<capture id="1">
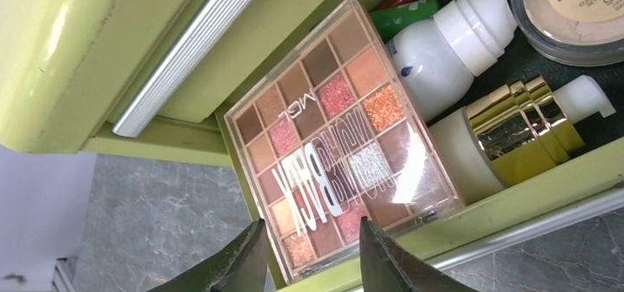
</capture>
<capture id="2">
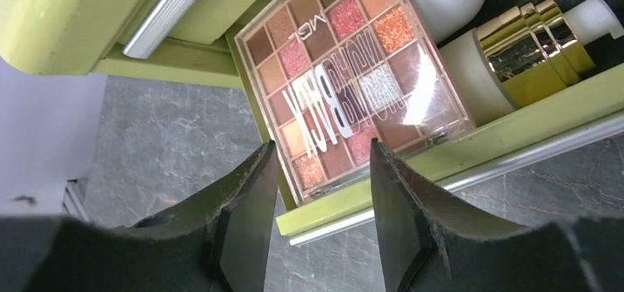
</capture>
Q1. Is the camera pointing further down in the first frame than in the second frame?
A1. no

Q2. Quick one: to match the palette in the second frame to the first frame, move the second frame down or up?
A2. down

